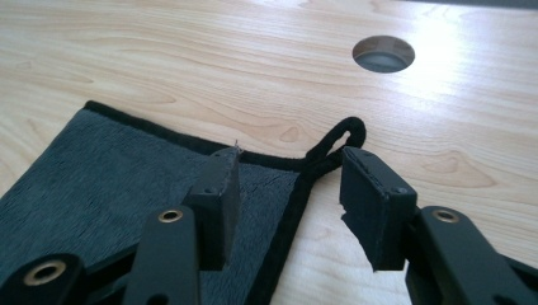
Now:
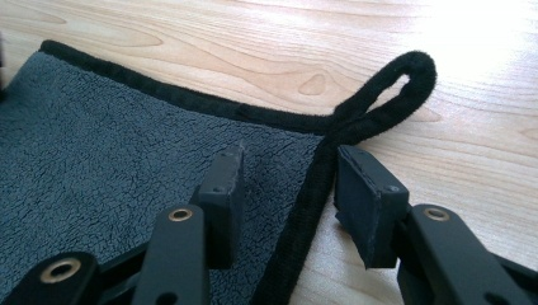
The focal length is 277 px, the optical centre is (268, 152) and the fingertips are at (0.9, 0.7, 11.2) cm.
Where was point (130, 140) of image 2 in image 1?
[159, 177]
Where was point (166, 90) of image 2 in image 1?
[186, 140]
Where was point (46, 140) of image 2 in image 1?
[91, 177]
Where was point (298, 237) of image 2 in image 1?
[283, 240]
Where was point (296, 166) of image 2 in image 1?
[283, 192]
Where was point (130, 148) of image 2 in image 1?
[160, 182]
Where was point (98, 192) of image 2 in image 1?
[137, 215]
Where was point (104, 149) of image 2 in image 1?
[140, 183]
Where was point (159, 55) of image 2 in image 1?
[173, 110]
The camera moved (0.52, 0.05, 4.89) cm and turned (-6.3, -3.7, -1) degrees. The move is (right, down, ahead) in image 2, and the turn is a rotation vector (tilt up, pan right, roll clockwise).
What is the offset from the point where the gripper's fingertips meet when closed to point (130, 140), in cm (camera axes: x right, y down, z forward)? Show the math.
Match in image 1: (159, 177)
Lens distortion: small
Corrected for the turn = (159, 177) rotated by (6.3, 3.7, 1) degrees = (179, 145)
Disparity in x = 179 - 130 = 49 px
Pixels from centre = 179 - 268 = -89 px
Depth = (focal length * move right - pixels from centre * move ahead) / disparity = (277 * 0.52 - (-89) * 4.89) / 49 = (144.04 - (-435.21)) / 49 = 579.25 / 49 = 11.8 cm
Right of the camera = (x - centre x) * depth / focal length = (130 - 268) * 11.8 / 277 = -5.9 cm
Down from the camera = (y - centre y) * depth / focal length = (140 - 152) * 11.8 / 277 = -0.5 cm
Offset = (right, down, depth) - fingertips = (-5.9, -0.5, 11.8) - (0.9, 0.7, 11.2) = (-6.8, -1.2, 0.6) cm
Is that point where the fingertips would close? no
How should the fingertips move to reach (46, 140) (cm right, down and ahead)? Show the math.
Match in image 1: (91, 177)
Lens distortion: small
Corrected for the turn = (91, 177) rotated by (6.3, 3.7, 1) degrees = (116, 143)
Disparity in x = 116 - 46 = 70 px
Pixels from centre = 116 - 268 = -152 px
Depth = (focal length * move right - pixels from centre * move ahead) / disparity = (277 * 0.52 - (-152) * 4.89) / 70 = (144.04 - (-743.28)) / 70 = 887.32 / 70 = 12.7 cm
Right of the camera = (x - centre x) * depth / focal length = (46 - 268) * 12.7 / 277 = -10.2 cm
Down from the camera = (y - centre y) * depth / focal length = (140 - 152) * 12.7 / 277 = -0.6 cm
Offset = (right, down, depth) - fingertips = (-10.2, -0.6, 12.7) - (0.9, 0.7, 11.2) = (-11.1, -1.3, 1.5) cm
Is that point where the fingertips would close? no
